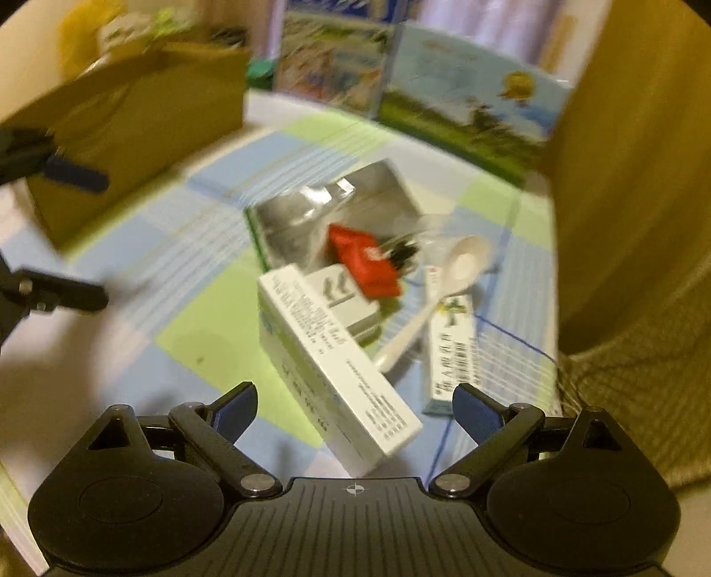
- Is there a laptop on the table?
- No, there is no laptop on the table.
- What distance separates point <247, 377> from the camera, in centimetres?
- 21.7 cm
- Does the narrow tube carton at <450, 354> appear deeper in the image than the white medicine box at <337, 369>? Yes or no?
- Yes
- quick check: point <403, 368> or point <278, 29> closer to cam?
- Point <403, 368>
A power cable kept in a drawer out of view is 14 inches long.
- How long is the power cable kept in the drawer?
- 14 inches
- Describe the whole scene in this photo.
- A black gripper faces a table covered with a blue, green and white checked cloth. A small pile of items sits in the middle, including white boxes, a red packet, a shiny silver package and a white spoon. A brown cardboard box and some picture-covered boxes or boards stand behind them, with a yellowish-brown curtain or cloth on the right.
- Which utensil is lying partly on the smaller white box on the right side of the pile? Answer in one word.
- Spoon
- Point <84, 421> closer than point <118, 327>? Yes or no?
- Yes
